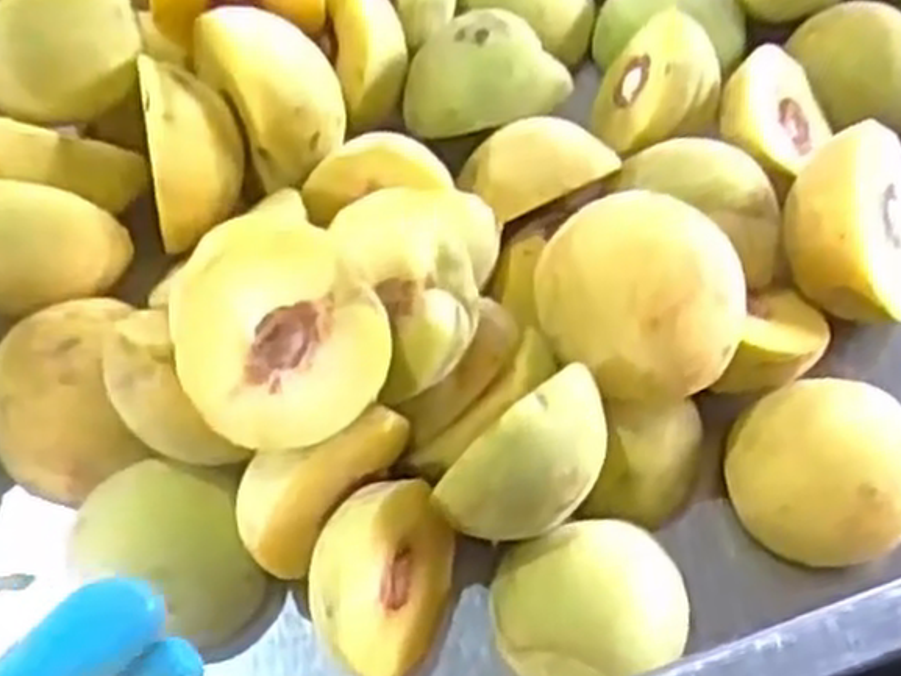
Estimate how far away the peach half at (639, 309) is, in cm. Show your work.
Opposite edges: (533, 293), (746, 293)
Real size ~ 6.8 cm
Size in pixels = 746 - 533 = 213 px
Focal length ~ 1150 px
Depth = focal length * real size / size in pixels = 1150 * 6.8 / 213 = 36.7 cm
